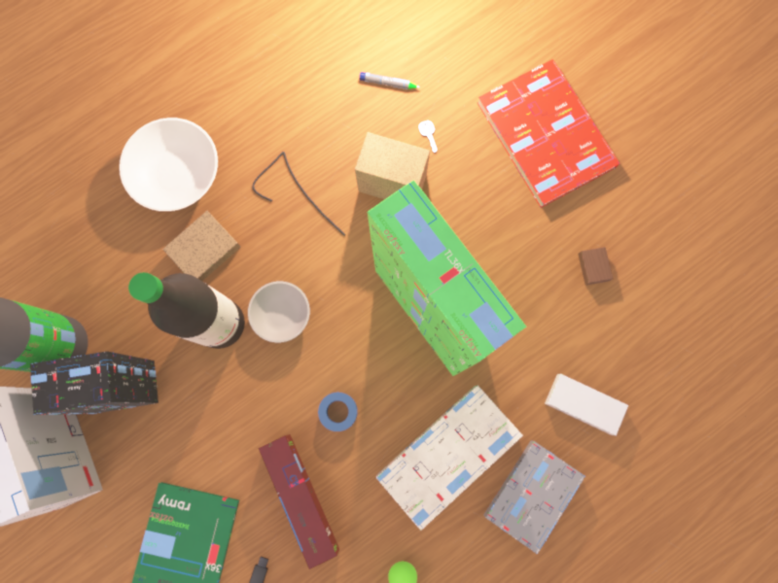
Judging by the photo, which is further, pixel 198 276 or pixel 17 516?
pixel 198 276

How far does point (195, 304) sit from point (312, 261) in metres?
0.26

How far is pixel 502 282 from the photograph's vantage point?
3.216 ft

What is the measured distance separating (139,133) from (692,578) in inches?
40.49

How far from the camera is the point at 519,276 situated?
98.2cm

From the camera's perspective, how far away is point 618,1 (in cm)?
106.1

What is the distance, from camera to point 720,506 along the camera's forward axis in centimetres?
92.0

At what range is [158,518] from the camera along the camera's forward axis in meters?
0.91

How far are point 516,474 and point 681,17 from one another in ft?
2.54

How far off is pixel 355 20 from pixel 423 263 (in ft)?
1.87

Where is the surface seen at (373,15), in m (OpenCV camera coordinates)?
(-0.025, -0.451, 1.061)

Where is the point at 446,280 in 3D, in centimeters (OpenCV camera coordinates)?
(6.0, -1.2, 67.2)

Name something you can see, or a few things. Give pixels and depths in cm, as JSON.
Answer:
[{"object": "ball", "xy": [403, 573], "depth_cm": 87.3}, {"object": "book", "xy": [547, 133], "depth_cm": 100.1}]

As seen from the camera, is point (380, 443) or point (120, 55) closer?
point (380, 443)

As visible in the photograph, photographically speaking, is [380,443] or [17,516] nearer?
[17,516]

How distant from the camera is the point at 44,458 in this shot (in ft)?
2.69

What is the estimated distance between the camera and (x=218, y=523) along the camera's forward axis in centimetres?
91.2

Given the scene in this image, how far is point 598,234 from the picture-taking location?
99.2 centimetres
